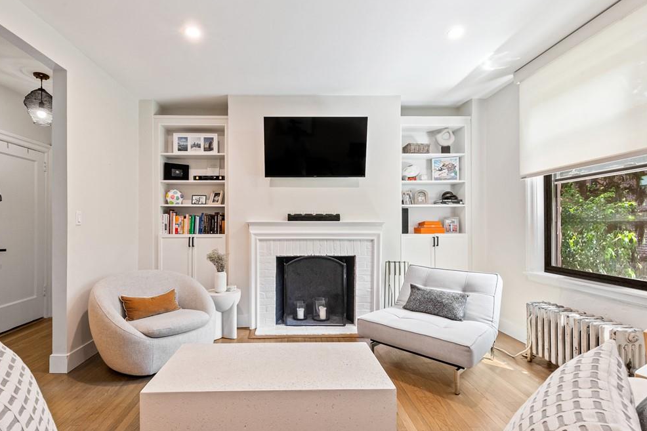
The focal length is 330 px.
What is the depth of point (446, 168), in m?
3.928
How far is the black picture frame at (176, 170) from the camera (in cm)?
393.2
